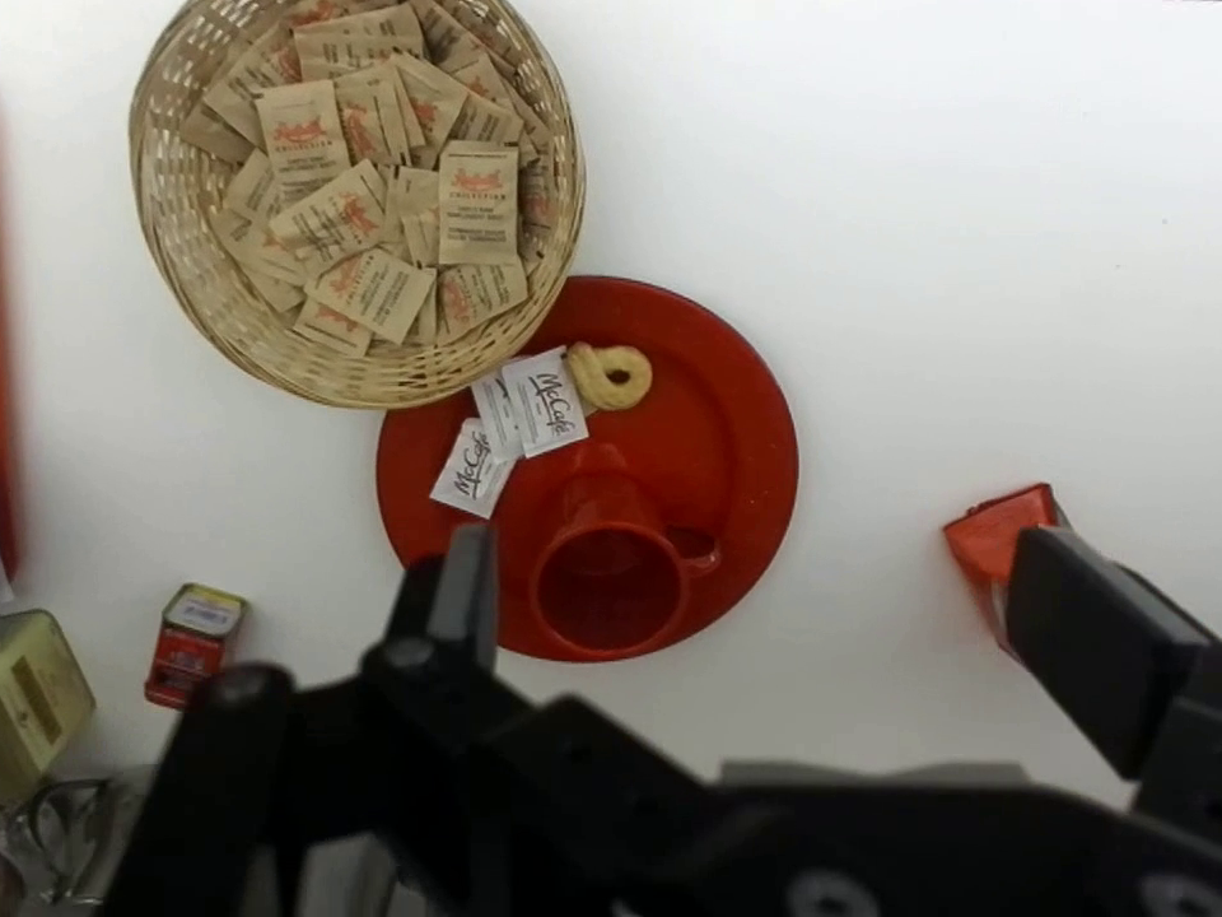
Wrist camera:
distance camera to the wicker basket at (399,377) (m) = 0.513
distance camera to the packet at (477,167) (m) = 0.483
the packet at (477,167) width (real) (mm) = 41
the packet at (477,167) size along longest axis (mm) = 61
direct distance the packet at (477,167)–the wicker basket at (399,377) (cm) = 12.0
